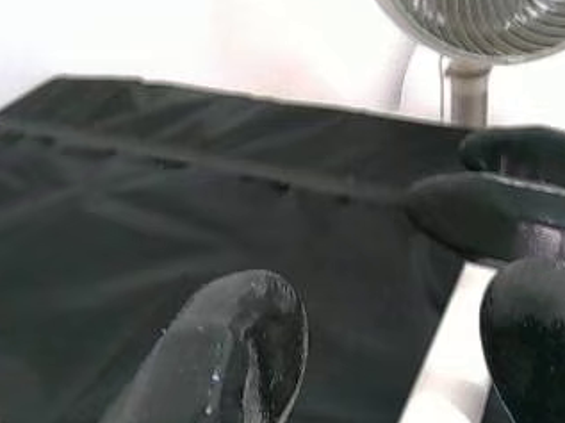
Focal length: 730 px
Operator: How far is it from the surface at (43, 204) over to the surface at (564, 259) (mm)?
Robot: 364 mm
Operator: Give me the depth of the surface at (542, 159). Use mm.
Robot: 239 mm
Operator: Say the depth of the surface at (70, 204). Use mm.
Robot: 475 mm
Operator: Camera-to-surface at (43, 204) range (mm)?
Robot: 479 mm
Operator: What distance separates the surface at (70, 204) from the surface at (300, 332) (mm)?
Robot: 403 mm
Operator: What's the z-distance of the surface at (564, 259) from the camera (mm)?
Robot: 201 mm
